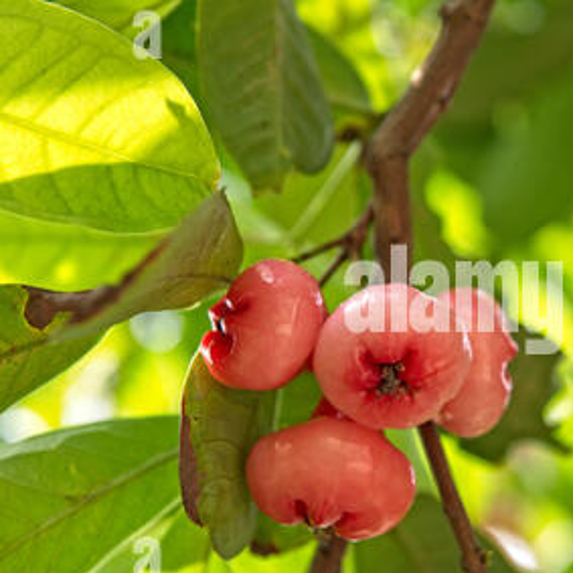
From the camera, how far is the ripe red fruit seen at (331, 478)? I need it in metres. 0.458m
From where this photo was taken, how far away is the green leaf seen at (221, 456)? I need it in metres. 0.462m
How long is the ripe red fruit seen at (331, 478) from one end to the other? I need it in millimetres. 44mm
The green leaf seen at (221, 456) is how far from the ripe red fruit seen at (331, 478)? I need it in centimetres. 3.0cm
